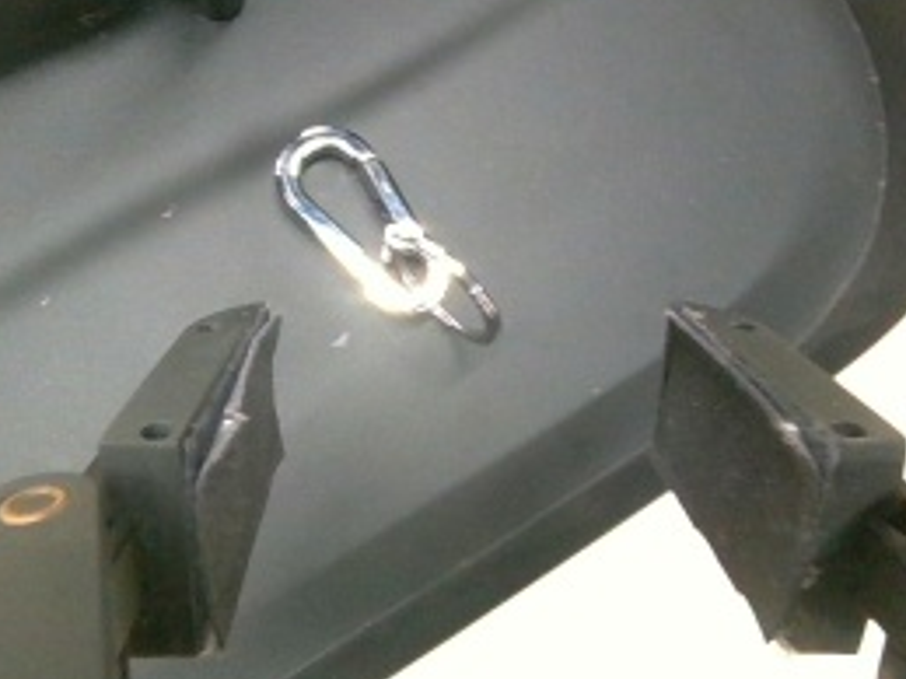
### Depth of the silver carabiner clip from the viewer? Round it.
18 cm

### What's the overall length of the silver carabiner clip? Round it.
6 cm

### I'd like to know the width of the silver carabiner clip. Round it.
2 cm

